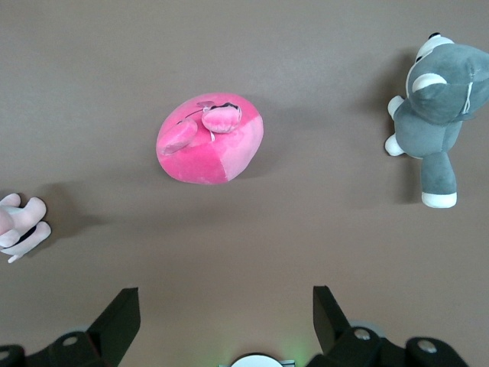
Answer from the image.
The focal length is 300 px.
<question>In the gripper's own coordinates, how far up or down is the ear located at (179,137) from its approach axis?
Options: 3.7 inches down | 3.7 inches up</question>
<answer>3.7 inches up</answer>
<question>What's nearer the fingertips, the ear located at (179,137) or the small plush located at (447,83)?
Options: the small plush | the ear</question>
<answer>the ear</answer>
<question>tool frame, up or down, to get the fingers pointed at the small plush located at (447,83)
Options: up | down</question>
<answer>up</answer>
